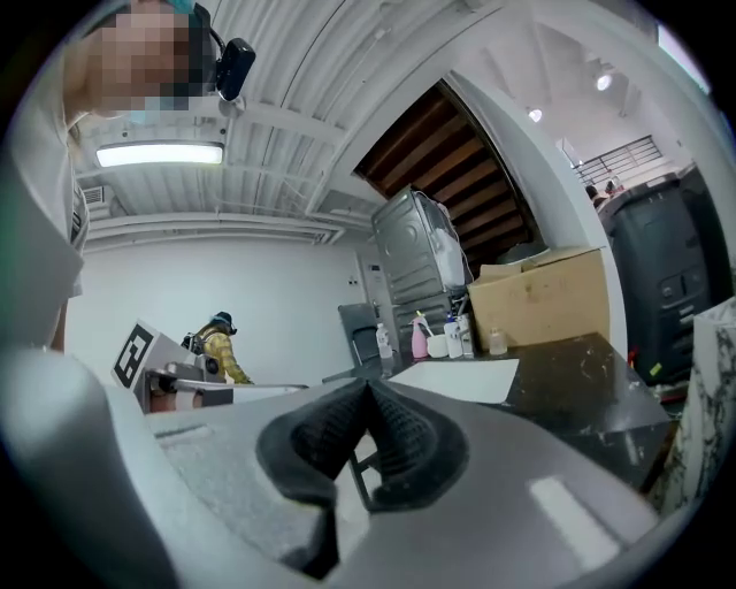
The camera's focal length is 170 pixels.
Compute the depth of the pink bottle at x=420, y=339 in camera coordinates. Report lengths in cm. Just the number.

84.1

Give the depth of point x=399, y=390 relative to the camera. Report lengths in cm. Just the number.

8.9

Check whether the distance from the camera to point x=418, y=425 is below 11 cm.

Yep.

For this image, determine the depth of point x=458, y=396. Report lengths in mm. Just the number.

376

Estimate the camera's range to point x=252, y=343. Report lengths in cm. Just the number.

181.4

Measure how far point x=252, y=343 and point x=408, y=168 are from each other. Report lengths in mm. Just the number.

2703

